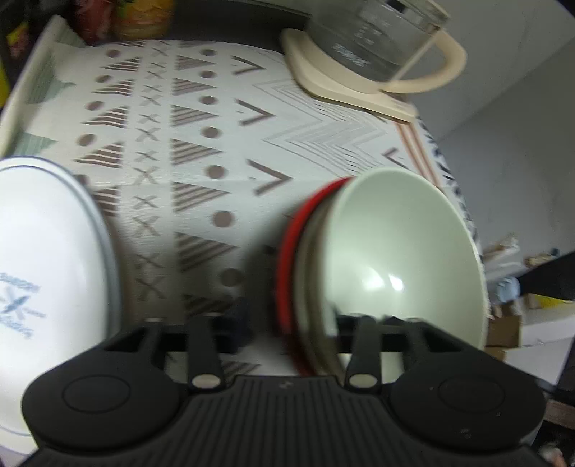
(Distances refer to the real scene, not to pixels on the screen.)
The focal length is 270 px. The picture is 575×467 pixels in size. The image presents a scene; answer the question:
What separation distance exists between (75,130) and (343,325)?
26.6 centimetres

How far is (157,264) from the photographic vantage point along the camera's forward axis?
7.05 inches

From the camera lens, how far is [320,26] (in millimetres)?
257

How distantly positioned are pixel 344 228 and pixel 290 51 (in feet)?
0.913

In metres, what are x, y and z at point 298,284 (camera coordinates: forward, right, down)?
(0.120, 0.006, 0.020)

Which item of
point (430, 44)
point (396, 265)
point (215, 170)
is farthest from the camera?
point (430, 44)

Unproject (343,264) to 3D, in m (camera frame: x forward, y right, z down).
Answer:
(0.192, 0.043, 0.018)

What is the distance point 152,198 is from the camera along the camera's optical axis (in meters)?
0.192

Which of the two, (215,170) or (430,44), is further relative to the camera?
(430,44)

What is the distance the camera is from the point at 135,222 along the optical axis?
0.180 meters

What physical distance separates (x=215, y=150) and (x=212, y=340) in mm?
190

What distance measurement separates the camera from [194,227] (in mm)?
199

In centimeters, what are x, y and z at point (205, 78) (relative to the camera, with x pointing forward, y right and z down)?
(25.2, -8.9, -18.0)

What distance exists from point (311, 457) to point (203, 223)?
0.612ft

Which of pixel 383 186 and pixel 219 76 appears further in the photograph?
pixel 219 76

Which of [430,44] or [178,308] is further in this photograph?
[430,44]

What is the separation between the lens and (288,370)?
0.631ft

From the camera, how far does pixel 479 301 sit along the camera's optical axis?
152mm

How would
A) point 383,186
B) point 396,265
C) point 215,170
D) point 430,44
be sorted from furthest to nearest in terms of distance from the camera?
point 430,44 > point 215,170 > point 396,265 > point 383,186

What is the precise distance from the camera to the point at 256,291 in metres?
0.204

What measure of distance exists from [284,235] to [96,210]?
0.148 m

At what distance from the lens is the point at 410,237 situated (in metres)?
0.186

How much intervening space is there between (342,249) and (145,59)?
30.2 centimetres
